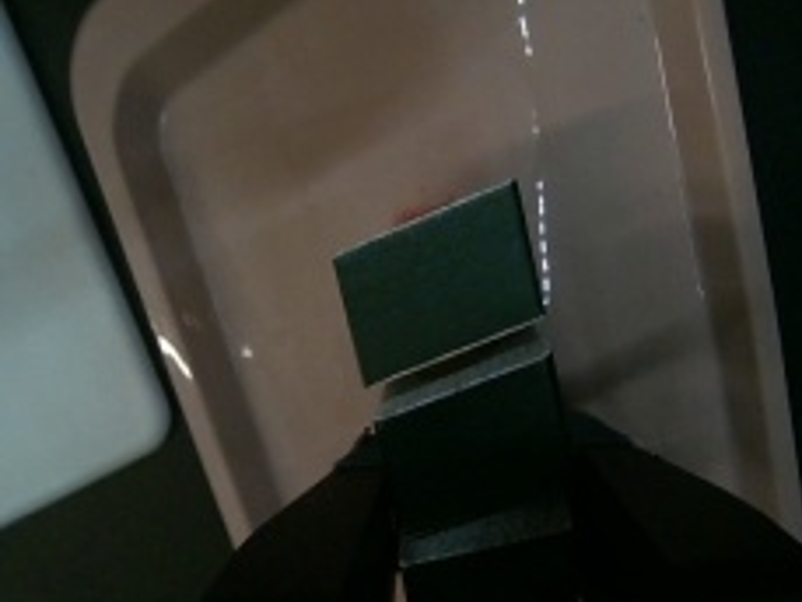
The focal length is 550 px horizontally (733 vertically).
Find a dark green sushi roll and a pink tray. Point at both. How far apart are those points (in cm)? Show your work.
Dark green sushi roll: pixel (450, 299), depth ≈ 9.8 cm
Pink tray: pixel (260, 138), depth ≈ 16.2 cm
Offset in the image plane ≈ 7.1 cm
Depth offset = 16.2 − 9.8 = 6.4 cm
Distance = √(offset in the image plane² + depth offset²) = √(7.1² + 6.4²) = 9.6 cm
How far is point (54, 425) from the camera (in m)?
0.184
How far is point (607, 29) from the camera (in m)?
0.151
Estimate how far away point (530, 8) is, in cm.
15.1
